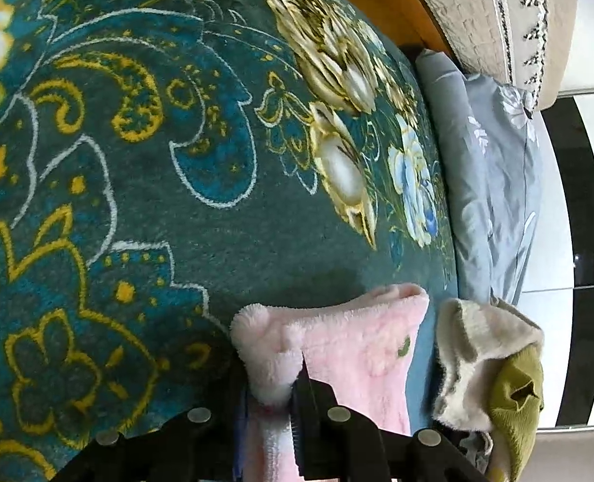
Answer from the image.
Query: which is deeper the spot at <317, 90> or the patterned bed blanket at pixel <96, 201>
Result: The spot at <317, 90>.
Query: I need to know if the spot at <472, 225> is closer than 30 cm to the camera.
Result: No.
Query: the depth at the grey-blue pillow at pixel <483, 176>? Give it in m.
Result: 0.562 m.
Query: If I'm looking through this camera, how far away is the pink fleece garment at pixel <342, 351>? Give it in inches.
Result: 5.5 in.
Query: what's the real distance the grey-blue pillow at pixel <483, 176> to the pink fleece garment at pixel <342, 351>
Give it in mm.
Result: 614 mm.
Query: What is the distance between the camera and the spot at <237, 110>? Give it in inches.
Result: 6.0 in.
